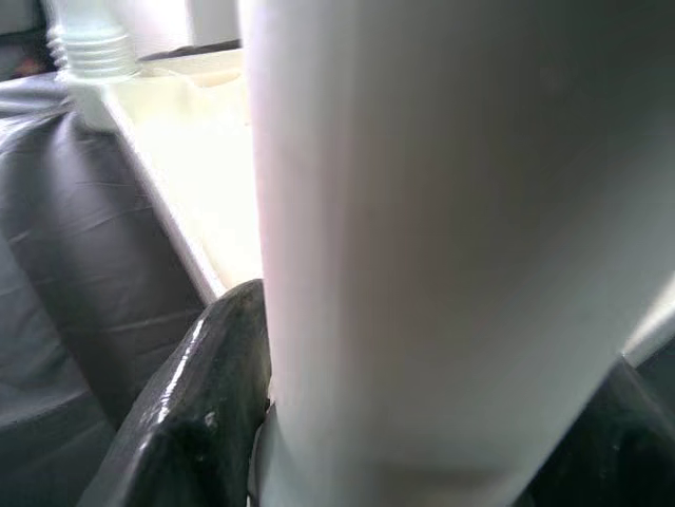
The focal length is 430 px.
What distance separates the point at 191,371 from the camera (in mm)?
60

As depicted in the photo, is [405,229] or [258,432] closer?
[405,229]

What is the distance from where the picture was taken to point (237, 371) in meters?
0.063

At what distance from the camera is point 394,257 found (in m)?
0.049

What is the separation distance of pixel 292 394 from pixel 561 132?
0.152ft

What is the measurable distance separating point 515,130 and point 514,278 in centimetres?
1.7

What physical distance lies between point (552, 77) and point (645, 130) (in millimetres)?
11

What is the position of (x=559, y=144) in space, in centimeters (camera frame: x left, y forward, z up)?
(-2.1, 4.1, 1.0)

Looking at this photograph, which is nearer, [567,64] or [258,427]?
[567,64]

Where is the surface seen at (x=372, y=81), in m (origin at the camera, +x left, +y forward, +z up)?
(-0.003, 0.041, 0.016)

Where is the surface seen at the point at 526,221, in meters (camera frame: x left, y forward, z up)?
(-0.020, 0.045, 0.003)

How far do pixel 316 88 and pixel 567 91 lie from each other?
24mm

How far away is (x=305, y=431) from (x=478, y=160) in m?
0.043

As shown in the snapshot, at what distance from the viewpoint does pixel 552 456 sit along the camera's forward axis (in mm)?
61

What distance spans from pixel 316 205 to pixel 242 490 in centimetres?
4.4

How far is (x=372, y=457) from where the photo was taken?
0.188 feet

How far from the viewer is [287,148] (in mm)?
49

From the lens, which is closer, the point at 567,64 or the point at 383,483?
the point at 567,64

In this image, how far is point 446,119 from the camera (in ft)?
0.134

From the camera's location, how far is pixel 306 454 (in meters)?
0.061

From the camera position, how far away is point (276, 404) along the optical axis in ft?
0.213
